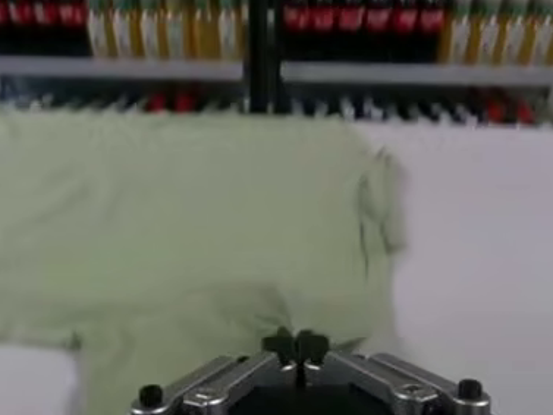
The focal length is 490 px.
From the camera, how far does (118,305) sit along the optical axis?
335mm

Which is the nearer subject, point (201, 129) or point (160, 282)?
point (160, 282)

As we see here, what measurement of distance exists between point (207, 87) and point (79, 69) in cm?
39.2

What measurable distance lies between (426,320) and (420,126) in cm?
41.4

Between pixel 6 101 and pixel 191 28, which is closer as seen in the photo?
pixel 191 28

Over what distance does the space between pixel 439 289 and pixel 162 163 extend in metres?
0.337

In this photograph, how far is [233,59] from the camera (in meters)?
1.376

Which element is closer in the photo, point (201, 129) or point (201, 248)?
point (201, 248)

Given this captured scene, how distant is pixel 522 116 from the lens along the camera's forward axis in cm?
138.6

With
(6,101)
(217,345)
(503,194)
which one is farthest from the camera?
(6,101)

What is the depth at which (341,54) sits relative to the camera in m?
1.371

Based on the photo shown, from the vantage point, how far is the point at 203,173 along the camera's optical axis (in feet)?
1.743

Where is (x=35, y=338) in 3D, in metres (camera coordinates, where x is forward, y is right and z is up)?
(0.306, -0.153, -0.083)

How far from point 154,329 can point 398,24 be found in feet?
4.001

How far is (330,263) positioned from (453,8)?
1156 millimetres

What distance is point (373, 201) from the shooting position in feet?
1.572

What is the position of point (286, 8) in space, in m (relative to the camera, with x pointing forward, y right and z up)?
(1.319, 0.027, 0.526)

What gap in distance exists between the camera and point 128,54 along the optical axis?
1399 mm

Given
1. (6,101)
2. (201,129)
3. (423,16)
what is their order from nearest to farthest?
(201,129)
(423,16)
(6,101)

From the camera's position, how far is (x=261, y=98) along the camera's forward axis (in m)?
1.321

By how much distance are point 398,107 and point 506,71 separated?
33.1 centimetres

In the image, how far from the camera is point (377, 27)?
1.323 meters

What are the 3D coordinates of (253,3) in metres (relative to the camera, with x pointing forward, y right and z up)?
(1.231, -0.058, 0.501)
